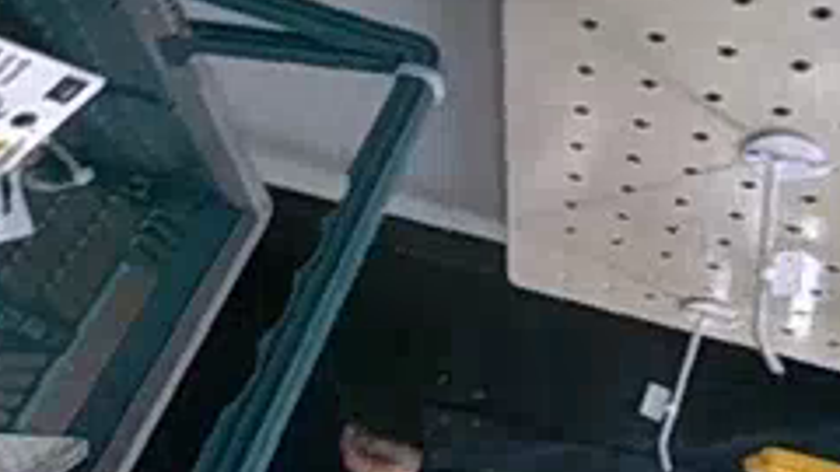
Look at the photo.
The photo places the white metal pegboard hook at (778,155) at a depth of thirty-five centimetres.
